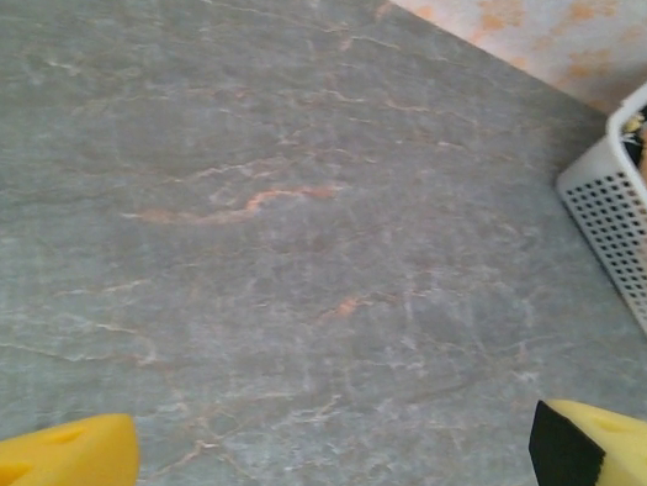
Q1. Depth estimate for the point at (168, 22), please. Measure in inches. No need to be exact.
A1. 16 in

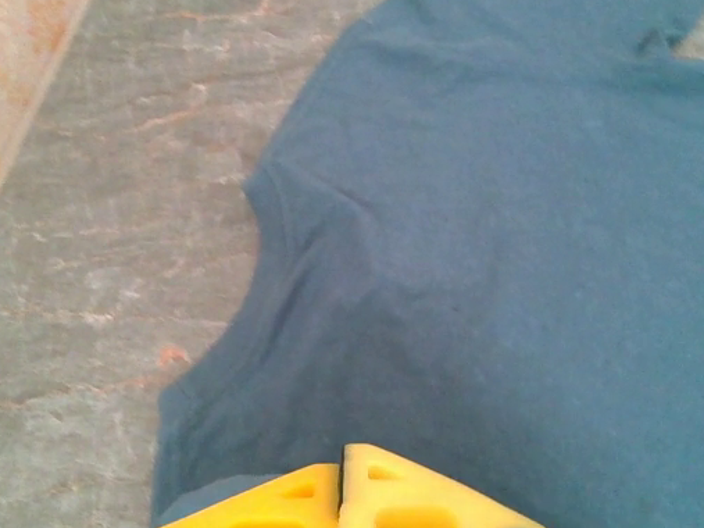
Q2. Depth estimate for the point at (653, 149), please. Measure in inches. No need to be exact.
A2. 14 in

